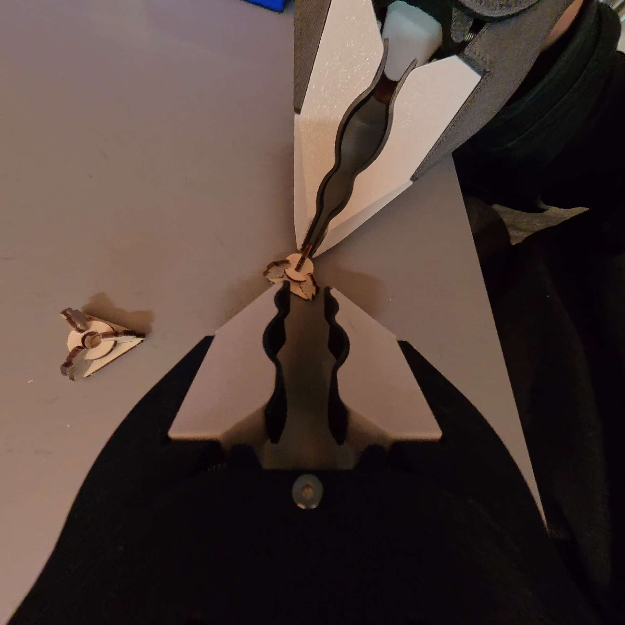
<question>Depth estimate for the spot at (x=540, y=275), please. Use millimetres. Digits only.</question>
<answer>225</answer>
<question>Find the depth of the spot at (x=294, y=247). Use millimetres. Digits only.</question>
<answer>168</answer>
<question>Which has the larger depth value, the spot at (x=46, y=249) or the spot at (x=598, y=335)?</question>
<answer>spot at (x=598, y=335)</answer>
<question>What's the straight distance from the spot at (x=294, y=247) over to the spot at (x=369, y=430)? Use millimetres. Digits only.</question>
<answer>127</answer>
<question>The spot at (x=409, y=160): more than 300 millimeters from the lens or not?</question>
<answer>no</answer>
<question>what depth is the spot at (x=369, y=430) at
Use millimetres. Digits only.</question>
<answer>66</answer>
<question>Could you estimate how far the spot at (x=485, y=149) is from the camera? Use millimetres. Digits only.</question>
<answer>244</answer>
